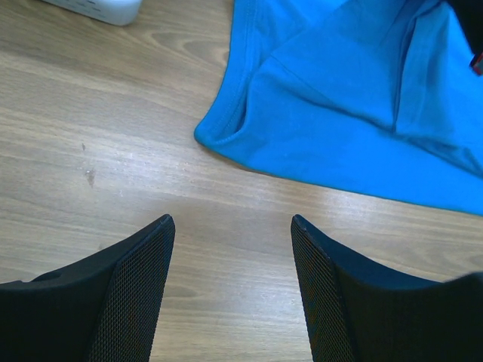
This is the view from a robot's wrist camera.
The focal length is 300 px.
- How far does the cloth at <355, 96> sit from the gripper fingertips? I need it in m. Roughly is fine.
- Close to 0.22 metres.
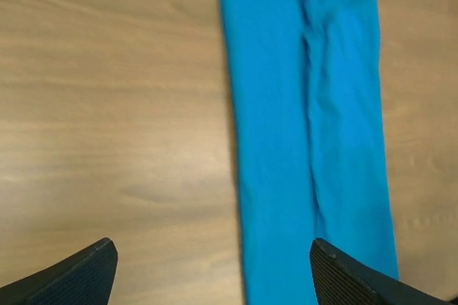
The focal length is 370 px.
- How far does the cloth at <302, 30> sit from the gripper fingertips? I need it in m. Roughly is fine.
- Close to 0.28 metres.
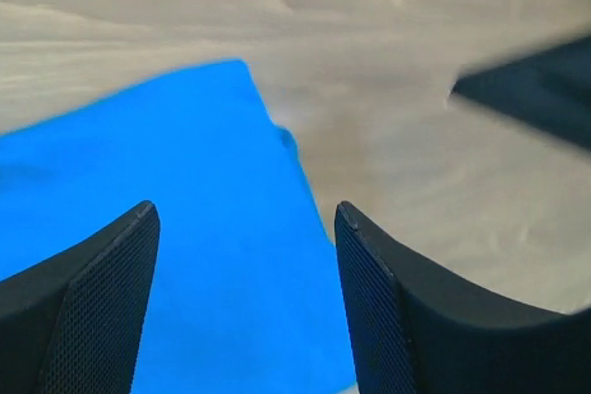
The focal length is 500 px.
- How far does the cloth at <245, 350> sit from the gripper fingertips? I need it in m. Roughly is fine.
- Close to 0.18 metres.
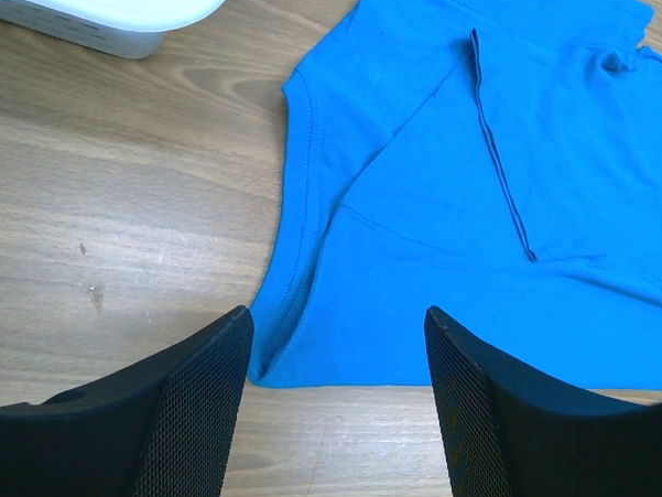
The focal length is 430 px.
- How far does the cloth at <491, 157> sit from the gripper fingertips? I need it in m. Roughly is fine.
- Close to 0.22 metres.
